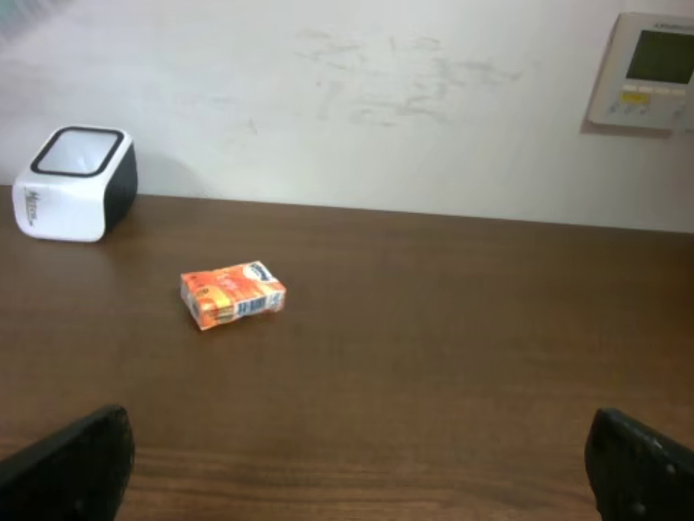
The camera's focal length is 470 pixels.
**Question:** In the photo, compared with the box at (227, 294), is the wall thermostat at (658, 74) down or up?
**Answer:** up

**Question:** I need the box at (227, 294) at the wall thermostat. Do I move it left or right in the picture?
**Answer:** right

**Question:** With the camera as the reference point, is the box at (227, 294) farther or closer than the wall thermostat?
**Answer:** closer

